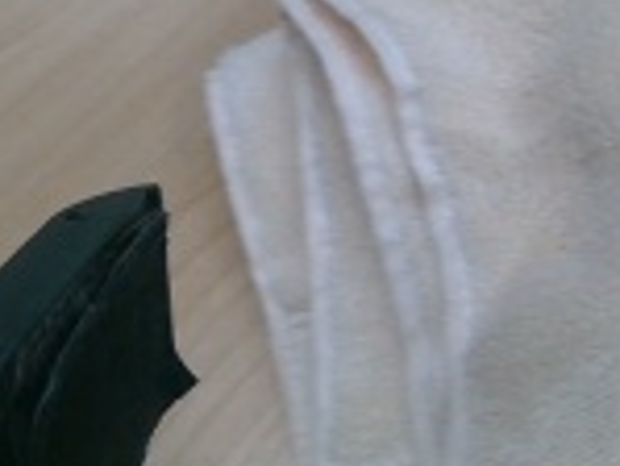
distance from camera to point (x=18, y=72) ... 30.9 cm.
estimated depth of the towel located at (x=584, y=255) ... 18.9 cm.
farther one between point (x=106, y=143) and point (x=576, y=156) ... Point (x=106, y=143).
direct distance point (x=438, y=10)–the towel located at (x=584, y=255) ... 7.5 cm.
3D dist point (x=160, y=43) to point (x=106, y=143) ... 4.2 cm.
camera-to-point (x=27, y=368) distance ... 7.2 cm.
